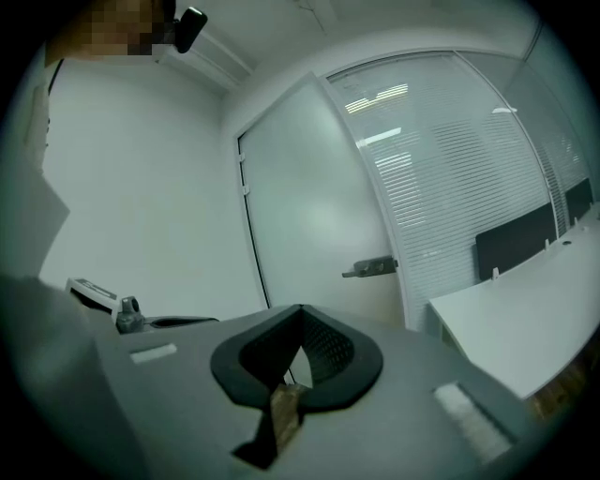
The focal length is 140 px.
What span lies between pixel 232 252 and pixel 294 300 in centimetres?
59.3

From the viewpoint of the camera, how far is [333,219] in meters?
0.761

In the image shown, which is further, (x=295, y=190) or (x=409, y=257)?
(x=295, y=190)

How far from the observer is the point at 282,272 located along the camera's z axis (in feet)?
2.962

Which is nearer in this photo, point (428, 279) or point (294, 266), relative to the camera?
point (428, 279)

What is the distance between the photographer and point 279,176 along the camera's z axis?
0.911 m

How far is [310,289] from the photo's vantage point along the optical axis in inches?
32.26

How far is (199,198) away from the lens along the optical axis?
95.5 cm

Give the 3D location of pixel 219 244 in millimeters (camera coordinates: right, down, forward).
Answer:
(-632, 51, 1007)

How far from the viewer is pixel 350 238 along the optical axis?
722 mm

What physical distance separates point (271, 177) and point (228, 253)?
662mm

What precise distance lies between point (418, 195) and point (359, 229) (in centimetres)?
34.6

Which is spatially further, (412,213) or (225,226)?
(225,226)

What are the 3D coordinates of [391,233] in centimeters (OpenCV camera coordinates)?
(43.0, -1.8, 61.1)

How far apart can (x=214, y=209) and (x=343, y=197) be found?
3.246ft

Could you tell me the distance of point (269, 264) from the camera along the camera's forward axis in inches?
37.41

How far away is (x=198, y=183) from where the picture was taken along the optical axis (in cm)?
96.8
